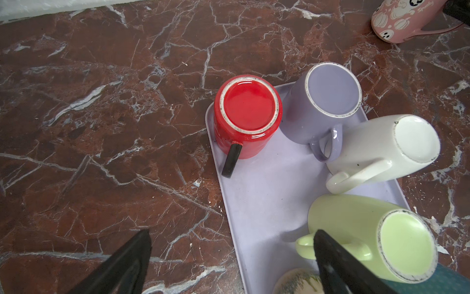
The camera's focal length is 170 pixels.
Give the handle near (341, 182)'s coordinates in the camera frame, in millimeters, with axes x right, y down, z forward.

(143, 44, 219)

